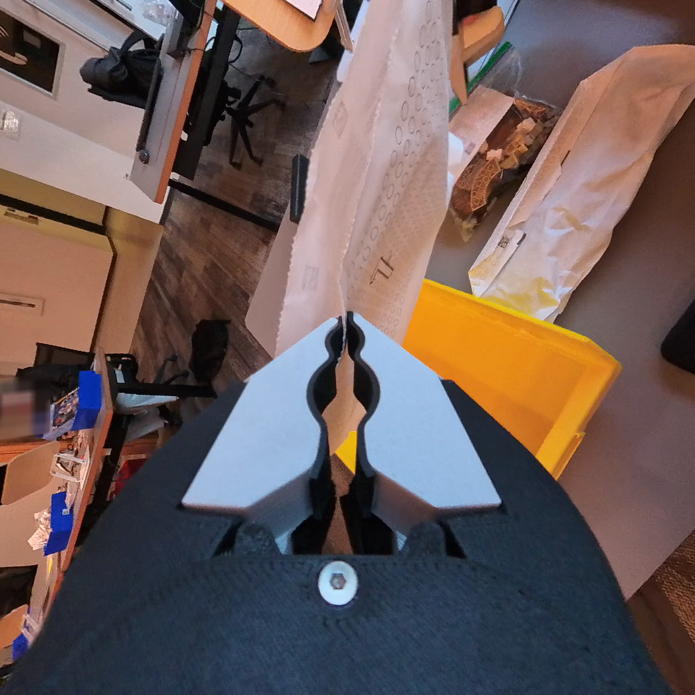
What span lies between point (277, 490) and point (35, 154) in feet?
15.735

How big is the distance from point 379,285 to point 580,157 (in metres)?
0.295

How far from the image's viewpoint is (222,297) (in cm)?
267.8

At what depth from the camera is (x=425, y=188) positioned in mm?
149

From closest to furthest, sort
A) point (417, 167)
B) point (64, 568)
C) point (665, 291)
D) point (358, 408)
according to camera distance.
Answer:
1. point (417, 167)
2. point (358, 408)
3. point (665, 291)
4. point (64, 568)

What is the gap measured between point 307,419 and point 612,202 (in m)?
0.341

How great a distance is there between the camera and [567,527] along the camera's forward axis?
0.198ft

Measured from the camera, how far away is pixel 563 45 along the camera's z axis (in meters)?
0.361

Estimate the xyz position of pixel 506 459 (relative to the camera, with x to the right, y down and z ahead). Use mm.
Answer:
(35, 24, 73)

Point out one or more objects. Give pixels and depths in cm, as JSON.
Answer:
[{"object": "white paper bag", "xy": [564, 199], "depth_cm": 30.9}, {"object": "grey desk", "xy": [651, 459], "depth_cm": 27.0}, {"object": "yellow bin", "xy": [507, 377], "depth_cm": 35.4}]

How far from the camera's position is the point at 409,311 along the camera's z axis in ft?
0.600

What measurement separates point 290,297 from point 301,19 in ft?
1.768

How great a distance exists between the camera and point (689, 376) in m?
0.261

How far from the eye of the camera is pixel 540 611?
0.154 feet

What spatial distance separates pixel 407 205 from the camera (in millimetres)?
146

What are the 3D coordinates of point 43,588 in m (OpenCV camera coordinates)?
(-2.102, 1.667, 2.337)

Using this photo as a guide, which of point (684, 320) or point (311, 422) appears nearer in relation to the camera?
point (311, 422)

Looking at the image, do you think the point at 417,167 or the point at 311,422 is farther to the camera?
the point at 417,167
